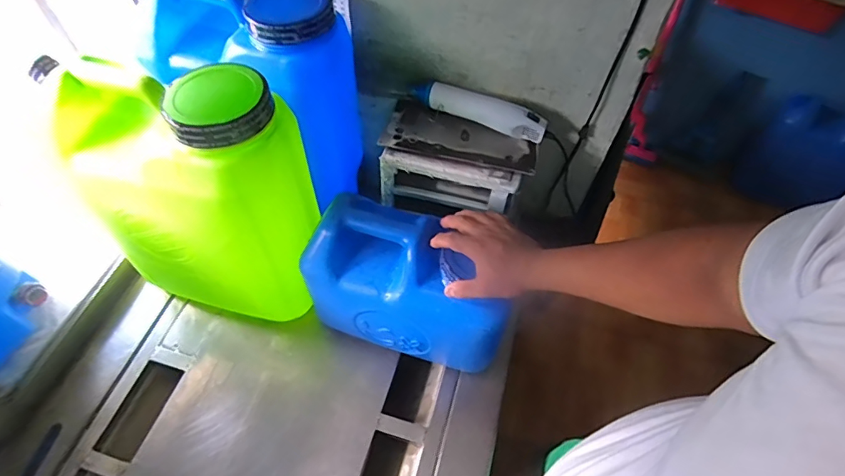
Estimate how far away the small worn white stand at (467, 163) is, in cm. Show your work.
Endpoints: (378, 157), (536, 156)
True size ~ 25.5 cm
Apparent size = sqrt((536 - 378)**2 + (157 - 156)**2) = 158 px
Focal length ~ 480 px
Distance = focal length * true size / apparent size = 480 * 25.5 / 158 = 77.5 cm
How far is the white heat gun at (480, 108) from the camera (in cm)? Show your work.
Endpoints: (415, 88), (545, 131)
True size ~ 21.7 cm
Apparent size = sqrt((545 - 415)**2 + (131 - 88)**2) = 137 px
Distance = focal length * true size / apparent size = 480 * 21.7 / 137 = 76.0 cm
